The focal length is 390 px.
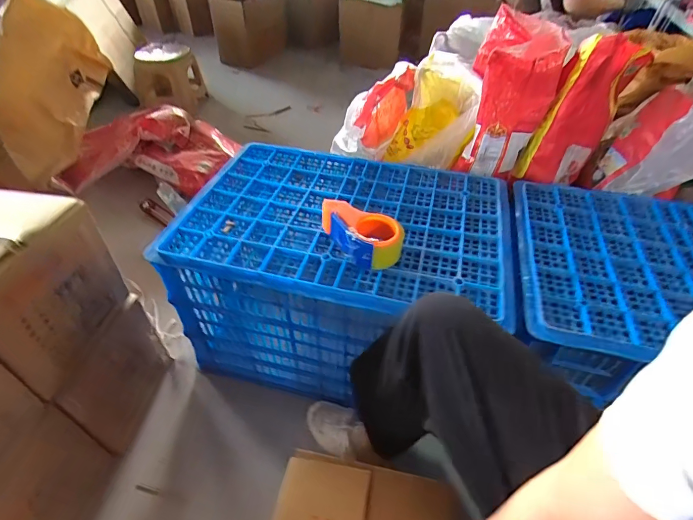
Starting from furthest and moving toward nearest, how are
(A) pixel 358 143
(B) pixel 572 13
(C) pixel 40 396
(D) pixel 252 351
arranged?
1. (B) pixel 572 13
2. (A) pixel 358 143
3. (D) pixel 252 351
4. (C) pixel 40 396

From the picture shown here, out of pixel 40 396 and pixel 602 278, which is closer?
pixel 40 396

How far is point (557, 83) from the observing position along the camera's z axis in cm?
84.1

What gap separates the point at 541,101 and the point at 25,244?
1.007 m

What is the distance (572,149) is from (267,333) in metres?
0.820

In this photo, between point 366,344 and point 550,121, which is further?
point 550,121

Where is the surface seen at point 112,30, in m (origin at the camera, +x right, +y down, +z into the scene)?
(-1.261, -1.239, 2.104)

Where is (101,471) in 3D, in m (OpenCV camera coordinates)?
(-0.488, 0.419, 0.775)

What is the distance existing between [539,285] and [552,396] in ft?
0.819

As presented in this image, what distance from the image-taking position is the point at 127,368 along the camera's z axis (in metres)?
0.828

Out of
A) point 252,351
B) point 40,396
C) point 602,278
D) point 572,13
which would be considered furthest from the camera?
point 572,13

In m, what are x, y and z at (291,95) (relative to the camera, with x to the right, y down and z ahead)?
(-0.334, -1.001, 2.374)

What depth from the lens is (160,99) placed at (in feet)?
6.732

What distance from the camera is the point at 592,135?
0.911 m

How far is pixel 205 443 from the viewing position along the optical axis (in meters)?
0.862

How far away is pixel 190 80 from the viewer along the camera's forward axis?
6.809 ft

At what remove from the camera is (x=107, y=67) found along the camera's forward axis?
176.5cm

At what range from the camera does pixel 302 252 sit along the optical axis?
0.732m

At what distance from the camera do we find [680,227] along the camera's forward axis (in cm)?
82.3

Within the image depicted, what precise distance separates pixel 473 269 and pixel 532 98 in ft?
1.411

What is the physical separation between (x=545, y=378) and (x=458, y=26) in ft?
4.008

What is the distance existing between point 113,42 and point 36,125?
0.887 metres

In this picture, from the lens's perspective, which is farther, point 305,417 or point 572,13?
point 572,13
